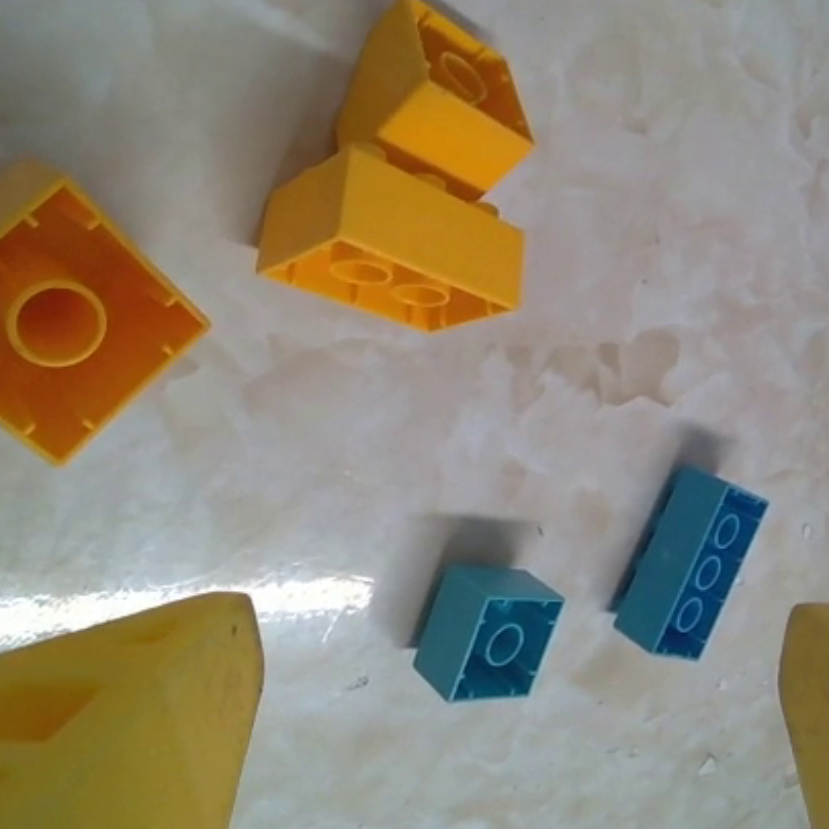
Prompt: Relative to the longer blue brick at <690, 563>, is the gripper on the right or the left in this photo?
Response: Left

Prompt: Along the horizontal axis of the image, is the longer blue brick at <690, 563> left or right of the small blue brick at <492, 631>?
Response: Right

